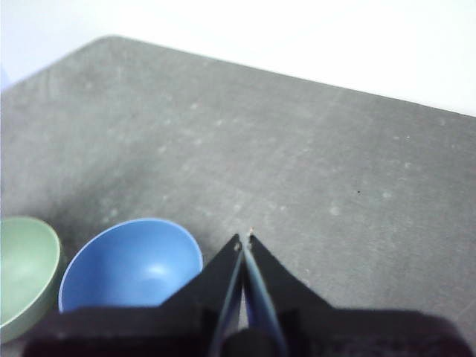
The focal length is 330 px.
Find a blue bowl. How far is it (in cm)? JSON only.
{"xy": [130, 263], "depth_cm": 42.7}
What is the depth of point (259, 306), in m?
0.092
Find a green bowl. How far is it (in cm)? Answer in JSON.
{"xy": [26, 268], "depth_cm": 43.8}
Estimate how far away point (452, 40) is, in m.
0.597
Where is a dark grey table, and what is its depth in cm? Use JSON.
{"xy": [335, 163], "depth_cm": 57.4}
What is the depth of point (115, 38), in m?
0.962
